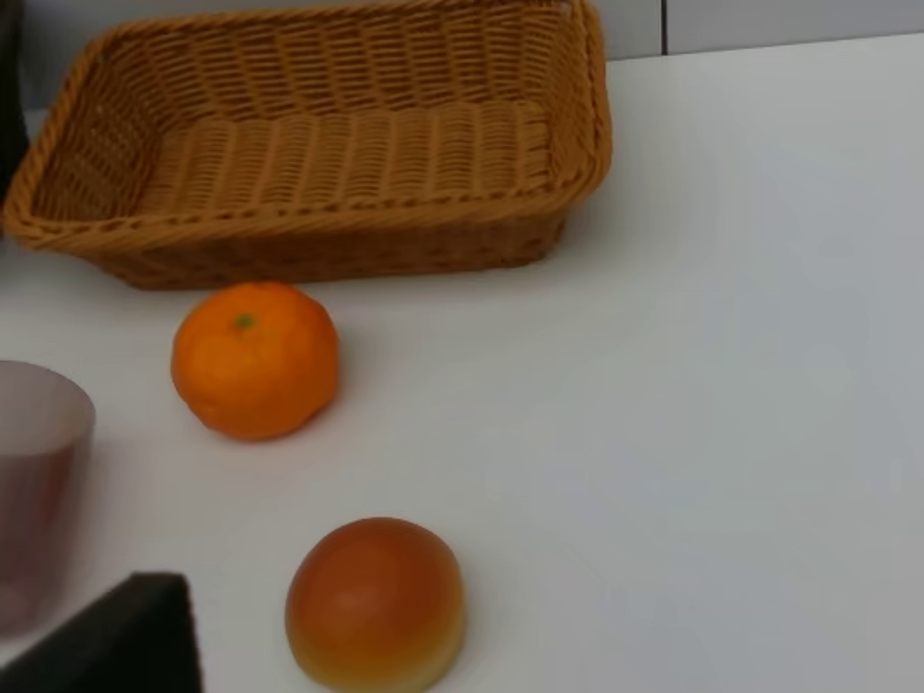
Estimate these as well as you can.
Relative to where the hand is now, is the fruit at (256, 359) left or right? The answer is left.
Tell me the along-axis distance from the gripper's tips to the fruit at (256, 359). Roughly 30.4 cm.
